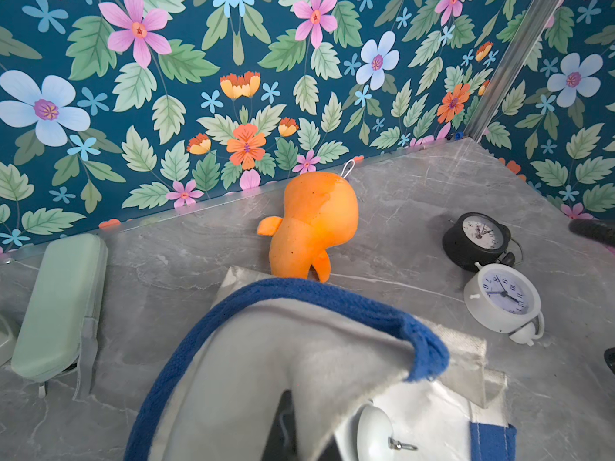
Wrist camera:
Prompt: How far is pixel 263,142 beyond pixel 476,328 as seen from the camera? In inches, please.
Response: around 3.8 inches

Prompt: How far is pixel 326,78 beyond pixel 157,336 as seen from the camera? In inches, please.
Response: around 4.4 inches

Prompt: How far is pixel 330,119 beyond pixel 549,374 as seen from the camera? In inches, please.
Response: around 6.2 inches

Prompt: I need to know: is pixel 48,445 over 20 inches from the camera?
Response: no

